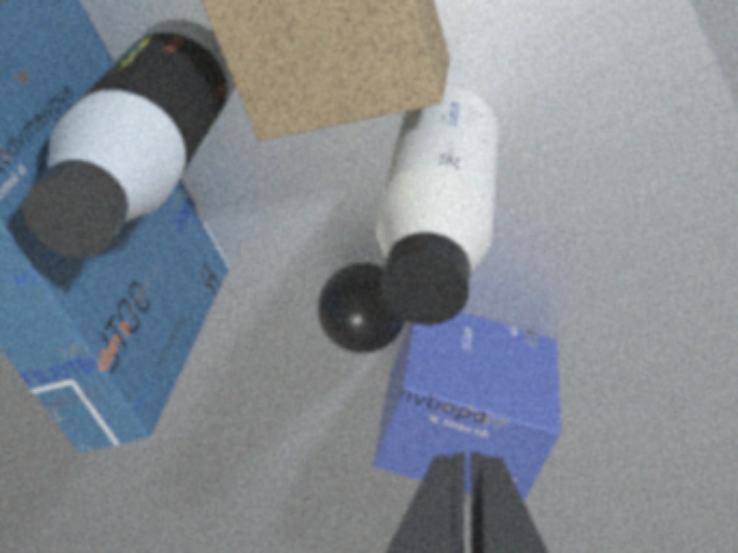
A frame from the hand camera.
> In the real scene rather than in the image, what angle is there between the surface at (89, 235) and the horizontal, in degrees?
0
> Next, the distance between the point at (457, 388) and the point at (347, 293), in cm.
6.5
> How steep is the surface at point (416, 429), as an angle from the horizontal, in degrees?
0
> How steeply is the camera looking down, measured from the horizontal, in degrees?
53
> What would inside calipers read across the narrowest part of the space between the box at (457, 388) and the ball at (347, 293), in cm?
0.4
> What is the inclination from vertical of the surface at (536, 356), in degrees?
0
